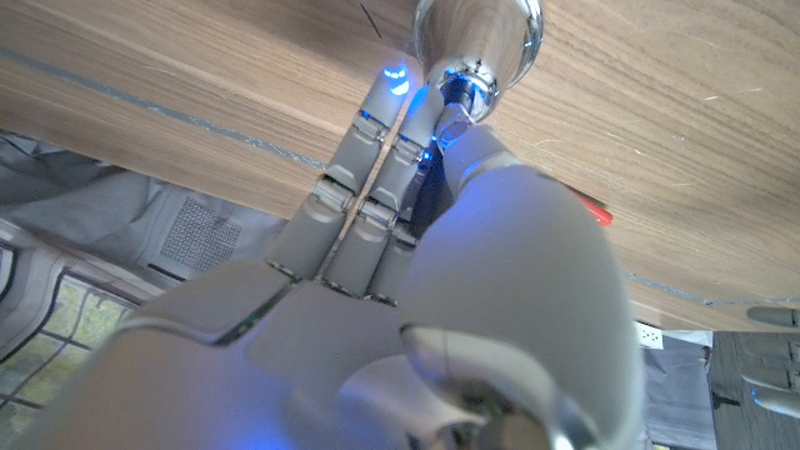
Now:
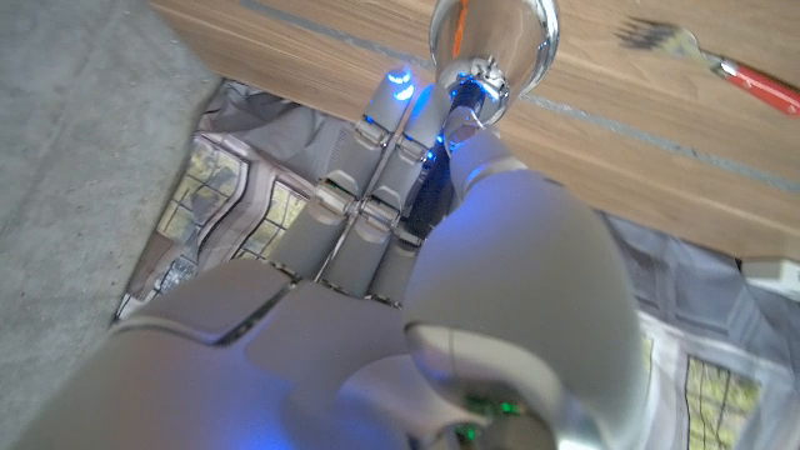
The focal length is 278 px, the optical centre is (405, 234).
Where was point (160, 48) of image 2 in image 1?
out of view
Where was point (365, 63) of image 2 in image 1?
[189, 135]
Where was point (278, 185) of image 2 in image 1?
[67, 281]
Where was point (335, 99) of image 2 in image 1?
[170, 168]
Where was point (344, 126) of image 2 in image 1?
[190, 198]
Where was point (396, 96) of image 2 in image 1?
moved
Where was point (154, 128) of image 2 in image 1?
out of view
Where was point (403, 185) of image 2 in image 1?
moved
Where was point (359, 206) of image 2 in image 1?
moved
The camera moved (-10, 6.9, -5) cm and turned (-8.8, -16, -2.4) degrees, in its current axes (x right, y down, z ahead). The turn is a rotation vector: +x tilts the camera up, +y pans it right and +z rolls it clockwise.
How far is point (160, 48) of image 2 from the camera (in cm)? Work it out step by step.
In image 1: out of view, so can't triangulate
Estimated depth ≈ 53.1 cm
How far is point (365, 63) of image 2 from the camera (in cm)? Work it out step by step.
In image 1: (189, 135)
Lens distortion: small, but non-square pixels can throw off triangulation
Estimated depth ≈ 43.8 cm
